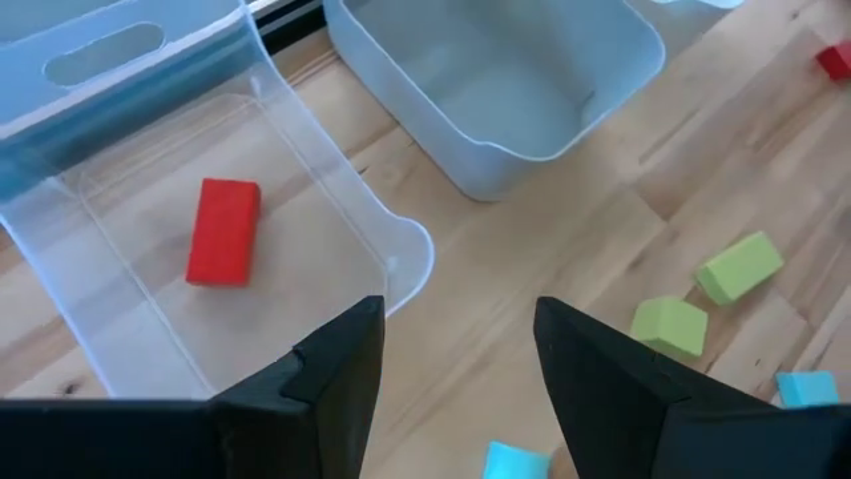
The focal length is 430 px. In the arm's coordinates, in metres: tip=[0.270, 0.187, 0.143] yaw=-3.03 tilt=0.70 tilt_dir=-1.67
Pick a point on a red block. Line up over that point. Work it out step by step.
Red block: pixel (224, 232)
Spot straight below the gripper: (400, 360)
Gap right in the image ≈ -0.105 m
Gap up in the image ≈ 0.068 m
Image right, in the arm's axes = (cos(yaw), sin(yaw)) = (cos(-3.03), sin(-3.03)) = (-0.994, -0.111)
Image up, in the arm's axes = (-sin(yaw), cos(yaw)) = (0.111, -0.994)
Move = gap right × image right + gap up × image up = -0.105 × (-0.994, -0.111) + 0.068 × (0.111, -0.994) = (0.112, -0.056) m
New position = tip + move = (0.270, 0.187) + (0.112, -0.056) = (0.382, 0.131) m
Length of the move = √(0.112² + (-0.056)²) = 0.125 m
Lined up to begin with (within 0.02 m)? 0.125 ≥ 0.02, so no
